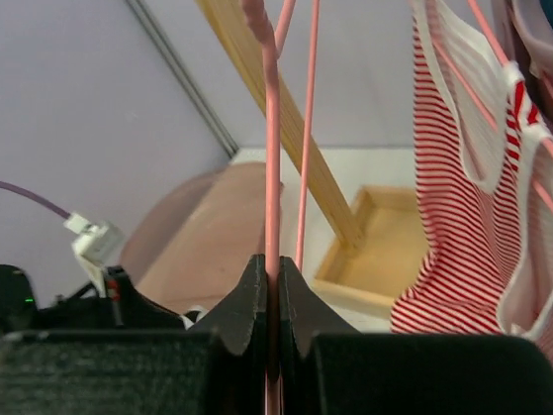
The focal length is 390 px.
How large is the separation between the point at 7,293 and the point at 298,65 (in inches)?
26.73

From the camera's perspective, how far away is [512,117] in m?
0.218

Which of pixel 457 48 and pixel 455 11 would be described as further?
pixel 455 11

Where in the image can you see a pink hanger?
(272,121)

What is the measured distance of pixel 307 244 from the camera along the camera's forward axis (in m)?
0.784

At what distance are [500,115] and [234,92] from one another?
824 millimetres

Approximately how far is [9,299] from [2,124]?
1.798 feet

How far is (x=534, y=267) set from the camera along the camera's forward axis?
10.60 inches

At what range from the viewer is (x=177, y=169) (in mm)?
1046

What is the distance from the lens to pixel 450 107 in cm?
41.2

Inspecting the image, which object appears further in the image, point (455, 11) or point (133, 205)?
point (133, 205)

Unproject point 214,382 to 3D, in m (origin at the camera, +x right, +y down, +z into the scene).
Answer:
(-0.006, 0.017, 0.036)

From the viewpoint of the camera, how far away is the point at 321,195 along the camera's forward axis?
59.0 centimetres

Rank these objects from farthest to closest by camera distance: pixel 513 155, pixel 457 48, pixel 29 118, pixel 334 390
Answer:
pixel 29 118 > pixel 457 48 > pixel 513 155 > pixel 334 390

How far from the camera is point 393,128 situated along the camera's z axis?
833 mm

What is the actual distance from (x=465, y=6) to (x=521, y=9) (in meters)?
0.334

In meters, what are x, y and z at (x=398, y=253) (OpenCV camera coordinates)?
(0.210, 0.079, 0.667)

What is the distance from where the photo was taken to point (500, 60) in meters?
0.217
